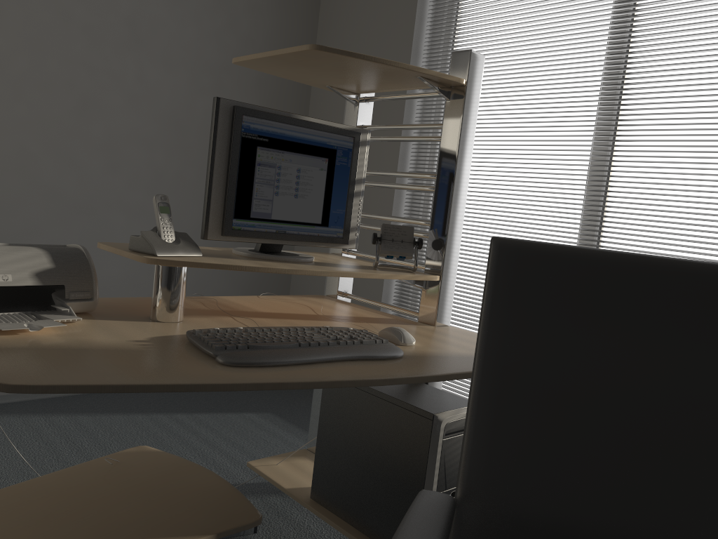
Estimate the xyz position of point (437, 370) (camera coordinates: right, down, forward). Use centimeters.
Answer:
(17, 22, 137)

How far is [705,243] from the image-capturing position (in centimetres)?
220

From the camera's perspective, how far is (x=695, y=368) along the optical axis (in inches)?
31.1

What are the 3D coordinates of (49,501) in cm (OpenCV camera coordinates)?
(-74, 56, 150)

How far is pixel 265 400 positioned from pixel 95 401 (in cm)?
83

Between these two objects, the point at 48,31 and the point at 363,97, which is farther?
the point at 48,31

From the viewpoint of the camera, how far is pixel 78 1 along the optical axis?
2816 millimetres

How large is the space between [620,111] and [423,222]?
1.15 metres

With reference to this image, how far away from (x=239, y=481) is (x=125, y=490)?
790mm

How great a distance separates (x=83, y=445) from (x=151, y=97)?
66.3 inches

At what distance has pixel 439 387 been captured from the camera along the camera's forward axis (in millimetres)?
1975

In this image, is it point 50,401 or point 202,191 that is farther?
point 202,191

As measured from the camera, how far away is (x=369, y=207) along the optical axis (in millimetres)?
3368

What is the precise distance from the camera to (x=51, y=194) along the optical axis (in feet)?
9.39

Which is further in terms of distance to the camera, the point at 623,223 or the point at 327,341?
the point at 623,223

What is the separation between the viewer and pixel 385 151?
10.8 feet

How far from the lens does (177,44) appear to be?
3156 millimetres

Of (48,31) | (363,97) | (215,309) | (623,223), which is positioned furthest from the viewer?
(48,31)

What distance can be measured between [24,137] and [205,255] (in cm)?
161

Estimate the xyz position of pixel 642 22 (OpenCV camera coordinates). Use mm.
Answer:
(1141, -992, 2503)

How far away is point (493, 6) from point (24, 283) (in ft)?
7.90

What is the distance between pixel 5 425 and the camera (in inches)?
102

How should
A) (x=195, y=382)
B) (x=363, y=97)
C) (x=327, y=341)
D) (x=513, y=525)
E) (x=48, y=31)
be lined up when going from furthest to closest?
(x=48, y=31) > (x=363, y=97) > (x=327, y=341) > (x=195, y=382) > (x=513, y=525)
